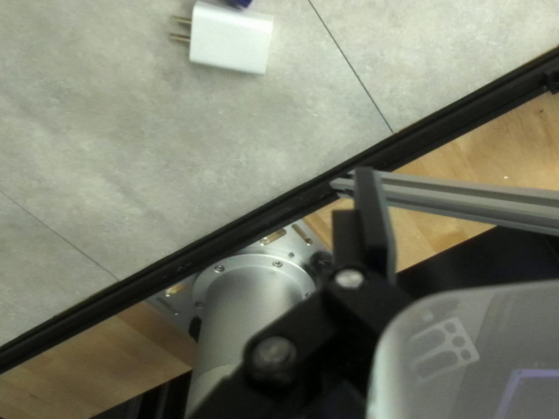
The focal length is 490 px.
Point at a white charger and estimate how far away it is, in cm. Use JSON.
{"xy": [231, 32], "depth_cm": 32.2}
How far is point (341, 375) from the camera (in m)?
0.108
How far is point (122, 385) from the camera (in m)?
0.571
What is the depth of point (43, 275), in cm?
46.5
